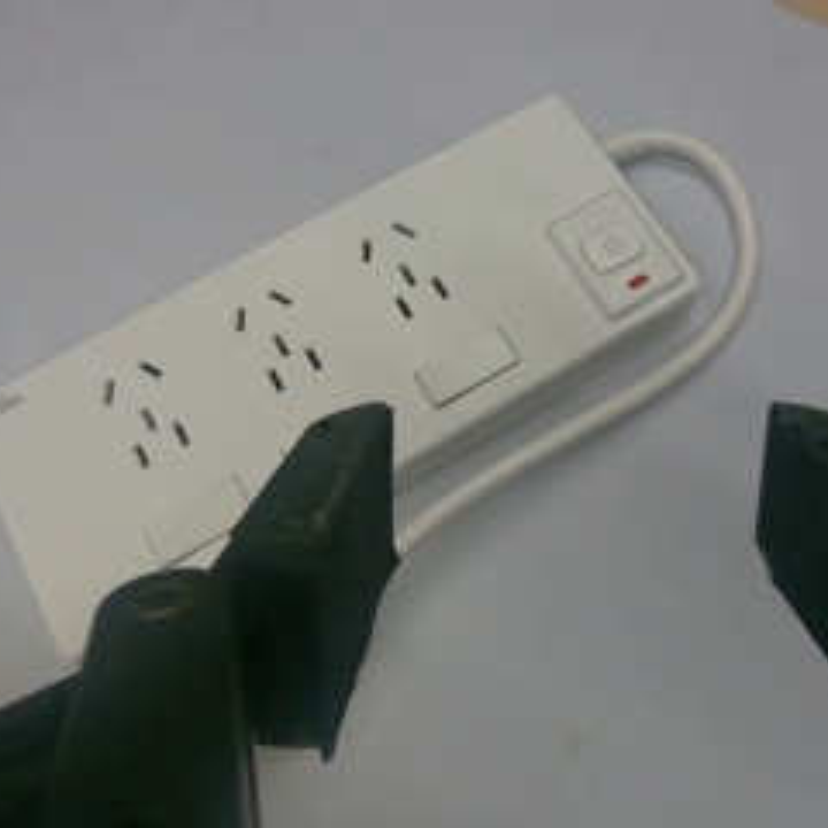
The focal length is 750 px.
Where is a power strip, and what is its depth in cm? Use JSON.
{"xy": [453, 298], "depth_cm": 22.9}
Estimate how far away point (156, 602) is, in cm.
6.6
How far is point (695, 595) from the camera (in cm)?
22.6
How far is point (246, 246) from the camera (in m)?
0.265
